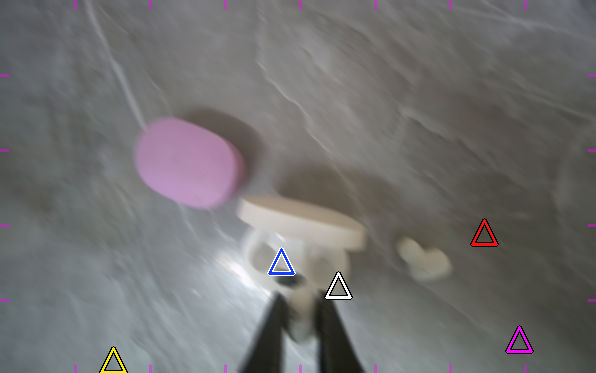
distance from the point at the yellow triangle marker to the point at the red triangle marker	25.6 centimeters
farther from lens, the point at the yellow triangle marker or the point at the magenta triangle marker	the point at the yellow triangle marker
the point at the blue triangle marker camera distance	11.6 centimeters
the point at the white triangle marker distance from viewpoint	11.5 centimeters
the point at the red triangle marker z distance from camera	12.5 centimeters
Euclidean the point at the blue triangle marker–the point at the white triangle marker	3.3 centimeters
